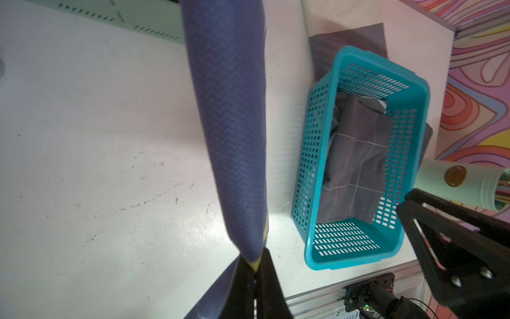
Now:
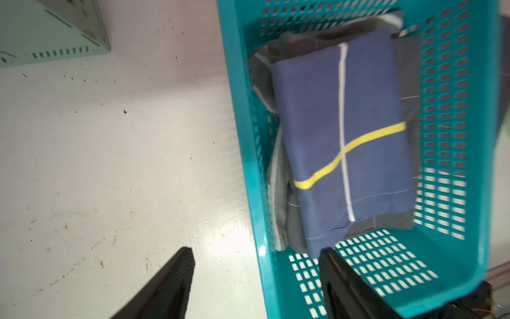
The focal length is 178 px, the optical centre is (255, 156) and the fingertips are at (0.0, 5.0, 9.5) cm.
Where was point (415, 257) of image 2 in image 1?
[368, 238]
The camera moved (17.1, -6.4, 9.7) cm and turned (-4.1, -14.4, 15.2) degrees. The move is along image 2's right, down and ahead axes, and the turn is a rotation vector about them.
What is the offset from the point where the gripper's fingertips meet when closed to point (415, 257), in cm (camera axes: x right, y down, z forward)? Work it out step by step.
Match in image 1: (368, 238)
Lens distortion: small
Without the rotation = (368, 238) rotated by (4.1, 14.4, -15.2) degrees = (461, 195)
Parallax in y = 195 - 257 = -62 px
Pixels from centre = 195 - 156 = 39 px
Depth = (focal length * move down - pixels from centre * move ahead) / parallax = (178 * (-6.4) - 39 * 9.7) / (-62) = (-1139.2 - 378.3) / (-62) = -1517.5 / (-62) = 24.5 cm
Right of the camera ~ 22.0 cm
Down from the camera ~ 13.0 cm
From the fingertips = (right, down, depth) - fingertips = (22.0, 13.0, 24.5) - (0.0, 5.0, 9.5) = (22.0, 8.0, 15.0) cm
Is that point where the fingertips would close? no
